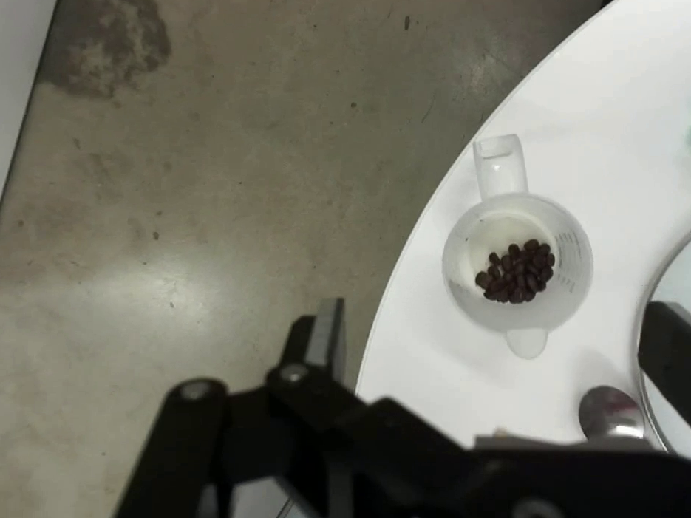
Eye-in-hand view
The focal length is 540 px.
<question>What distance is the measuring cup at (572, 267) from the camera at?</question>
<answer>The measuring cup at (572, 267) sits 35.9 cm from the camera.</answer>
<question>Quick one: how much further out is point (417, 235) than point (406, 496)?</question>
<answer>Seen from the camera, point (417, 235) lies further off than point (406, 496) by about 31.9 cm.</answer>
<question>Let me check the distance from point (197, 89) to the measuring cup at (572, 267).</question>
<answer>The vector from point (197, 89) to the measuring cup at (572, 267) has a length of 106.4 cm.</answer>
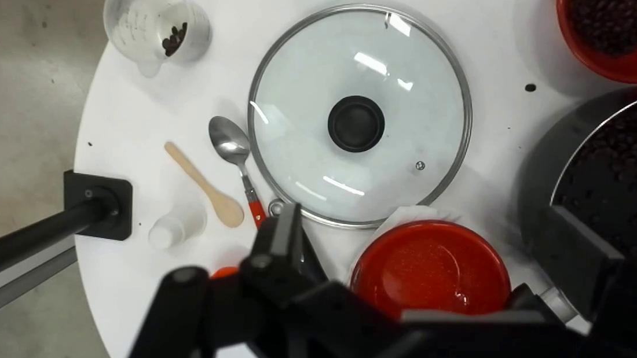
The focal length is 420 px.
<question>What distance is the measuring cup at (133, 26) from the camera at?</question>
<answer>The measuring cup at (133, 26) sits 44.7 cm from the camera.</answer>
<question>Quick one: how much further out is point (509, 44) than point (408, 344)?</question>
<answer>Seen from the camera, point (509, 44) lies further off than point (408, 344) by about 36.0 cm.</answer>
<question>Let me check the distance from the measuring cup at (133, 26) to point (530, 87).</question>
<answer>The vector from the measuring cup at (133, 26) to point (530, 87) has a length of 42.4 cm.</answer>
